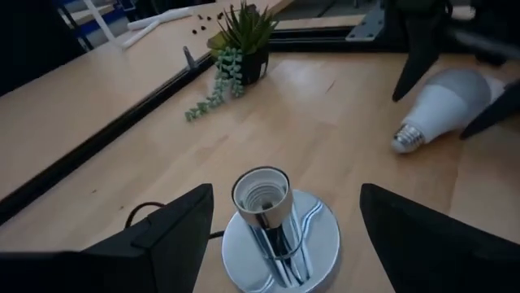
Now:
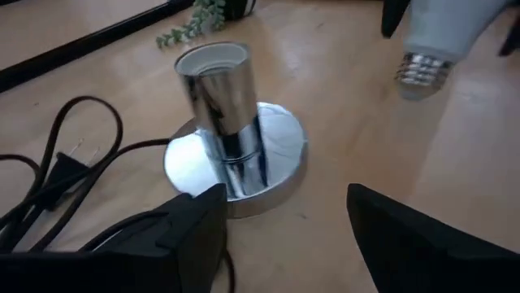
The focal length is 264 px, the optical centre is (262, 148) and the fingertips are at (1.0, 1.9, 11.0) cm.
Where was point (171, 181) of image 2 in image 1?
[231, 279]
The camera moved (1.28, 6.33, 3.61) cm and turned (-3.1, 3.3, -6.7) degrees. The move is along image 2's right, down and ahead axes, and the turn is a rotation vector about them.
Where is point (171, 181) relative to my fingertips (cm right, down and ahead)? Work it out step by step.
Match in image 1: (231, 279)
Lens distortion: small
Corrected for the turn = (231, 279) rotated by (3.1, -3.3, 6.7) degrees = (202, 258)
Disparity in y = 258 - 181 = 77 px
Pixels from centre = 258 - 148 = 110 px
Depth = (focal length * move down - pixels from centre * move ahead) / disparity = (264 * 6.33 - 110 * 3.61) / 77 = (1671.12 - 397.1) / 77 = 1274.02 / 77 = 16.5 cm
Right of the camera = (x - centre x) * depth / focal length = (171 - 262) * 16.5 / 264 = -5.7 cm
Down from the camera = (y - centre y) * depth / focal length = (181 - 148) * 16.5 / 264 = 2.1 cm
Offset = (right, down, depth) - fingertips = (-5.7, 2.1, 16.5) - (1.0, 1.9, 11.0) = (-6.7, 0.2, 5.5) cm
If I closed now, would that point be between the fingertips? no
